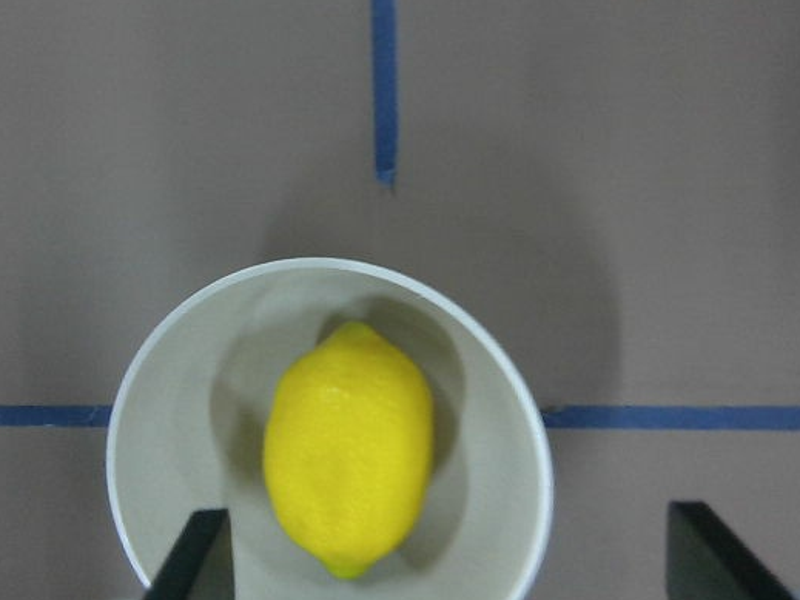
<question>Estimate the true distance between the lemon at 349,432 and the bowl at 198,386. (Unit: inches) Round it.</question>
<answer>It's about 3 inches.</answer>
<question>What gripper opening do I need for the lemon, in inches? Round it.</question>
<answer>3 inches</answer>
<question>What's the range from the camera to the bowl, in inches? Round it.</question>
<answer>11 inches from the camera.</answer>
